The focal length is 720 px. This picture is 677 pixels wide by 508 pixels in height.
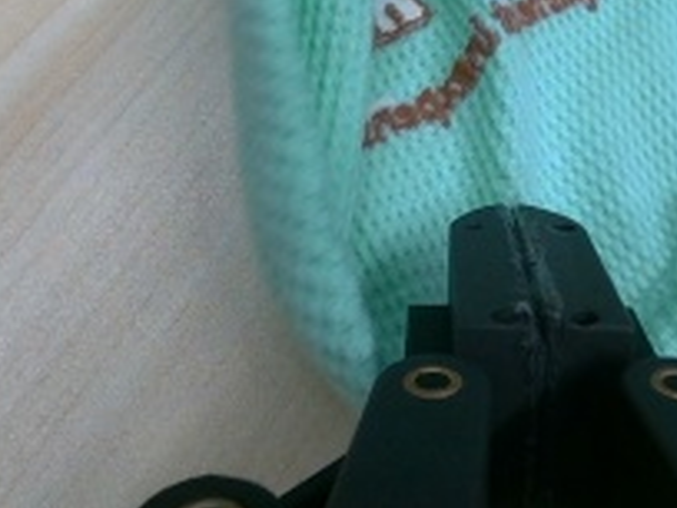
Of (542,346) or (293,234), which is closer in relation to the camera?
(542,346)

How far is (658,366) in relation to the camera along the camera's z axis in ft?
0.227

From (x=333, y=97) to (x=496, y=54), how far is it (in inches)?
1.00

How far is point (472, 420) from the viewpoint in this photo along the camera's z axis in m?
0.064

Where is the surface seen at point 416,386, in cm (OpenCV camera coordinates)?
(0.8, 1.3, 7.1)

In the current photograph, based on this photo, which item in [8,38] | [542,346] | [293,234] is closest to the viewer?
[542,346]

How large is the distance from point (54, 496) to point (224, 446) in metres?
0.022

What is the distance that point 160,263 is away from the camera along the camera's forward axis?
113 millimetres

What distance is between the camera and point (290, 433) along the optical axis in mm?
106

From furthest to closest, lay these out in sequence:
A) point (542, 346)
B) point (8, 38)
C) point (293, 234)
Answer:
point (8, 38) > point (293, 234) > point (542, 346)

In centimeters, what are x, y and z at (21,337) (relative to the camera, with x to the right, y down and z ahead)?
(-4.4, 1.1, 10.9)

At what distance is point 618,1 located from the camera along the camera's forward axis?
116mm

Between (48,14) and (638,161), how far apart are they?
9.8cm

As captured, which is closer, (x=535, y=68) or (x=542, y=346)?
(x=542, y=346)

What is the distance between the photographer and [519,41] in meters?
0.108

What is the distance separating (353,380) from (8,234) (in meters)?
0.057

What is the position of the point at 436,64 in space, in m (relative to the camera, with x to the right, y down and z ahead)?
(0.015, -0.028, 0.106)

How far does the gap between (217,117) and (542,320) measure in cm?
6.7

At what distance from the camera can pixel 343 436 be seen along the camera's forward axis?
4.04 inches

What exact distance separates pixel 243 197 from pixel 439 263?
0.116 feet

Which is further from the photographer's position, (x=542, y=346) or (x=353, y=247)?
(x=353, y=247)

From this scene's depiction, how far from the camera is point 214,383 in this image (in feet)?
0.354

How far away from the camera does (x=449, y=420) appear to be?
0.065m
